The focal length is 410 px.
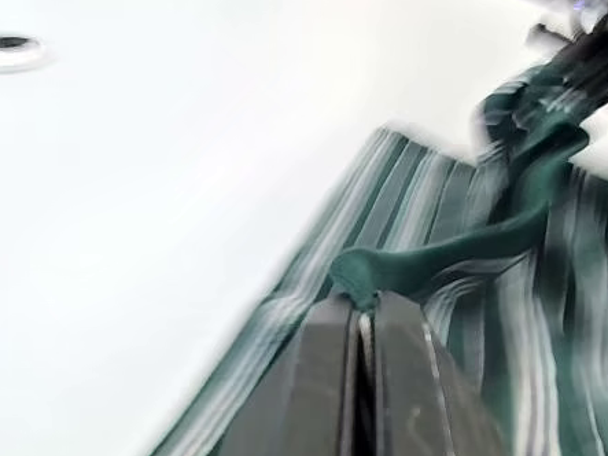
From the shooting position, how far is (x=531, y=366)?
0.146 metres

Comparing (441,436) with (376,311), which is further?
(376,311)

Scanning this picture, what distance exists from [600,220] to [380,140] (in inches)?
5.60

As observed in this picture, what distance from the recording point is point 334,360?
0.216 feet

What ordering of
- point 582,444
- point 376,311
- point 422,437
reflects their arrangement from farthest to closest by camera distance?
1. point 582,444
2. point 376,311
3. point 422,437

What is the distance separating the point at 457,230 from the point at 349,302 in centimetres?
15.1

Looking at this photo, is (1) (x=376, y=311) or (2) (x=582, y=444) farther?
(2) (x=582, y=444)

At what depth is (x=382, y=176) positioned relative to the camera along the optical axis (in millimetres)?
245

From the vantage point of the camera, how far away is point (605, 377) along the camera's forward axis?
0.490 feet

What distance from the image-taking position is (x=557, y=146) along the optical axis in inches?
8.27

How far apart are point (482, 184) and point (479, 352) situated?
13.0 cm

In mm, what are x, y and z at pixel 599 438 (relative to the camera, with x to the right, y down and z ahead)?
(102, 73, 129)

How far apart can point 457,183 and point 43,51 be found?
0.284 m

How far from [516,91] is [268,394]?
21.9 cm

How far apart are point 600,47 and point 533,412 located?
0.192 metres

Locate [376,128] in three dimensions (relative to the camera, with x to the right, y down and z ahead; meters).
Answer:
(0.050, -0.067, 0.284)

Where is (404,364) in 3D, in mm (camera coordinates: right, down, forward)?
(16, 22, 64)

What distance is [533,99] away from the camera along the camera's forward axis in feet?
0.700

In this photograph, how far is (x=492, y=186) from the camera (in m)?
0.244

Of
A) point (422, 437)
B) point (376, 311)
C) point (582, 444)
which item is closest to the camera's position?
point (422, 437)

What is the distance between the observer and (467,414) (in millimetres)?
57

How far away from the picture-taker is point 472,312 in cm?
16.2
